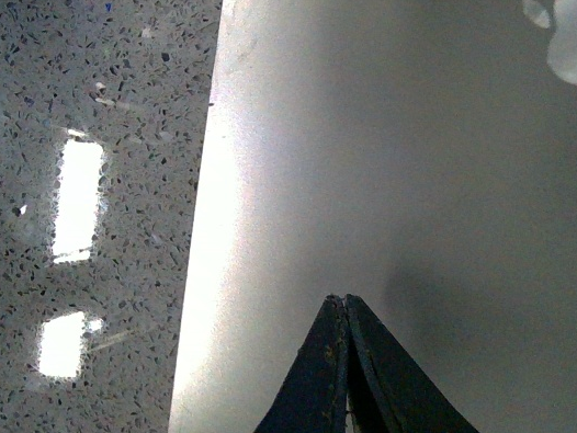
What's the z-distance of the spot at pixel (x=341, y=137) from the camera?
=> ~13.6 centimeters
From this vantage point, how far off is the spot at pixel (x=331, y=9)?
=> ~13.5 centimeters
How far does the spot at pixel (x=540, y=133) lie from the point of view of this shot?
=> ~13.0 centimeters
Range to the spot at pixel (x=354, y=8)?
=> ~13.4 centimeters
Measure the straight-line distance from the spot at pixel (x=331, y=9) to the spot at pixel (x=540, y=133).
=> ~7.4 centimeters
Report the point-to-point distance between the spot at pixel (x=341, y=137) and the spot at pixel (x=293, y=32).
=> ~3.7 centimeters
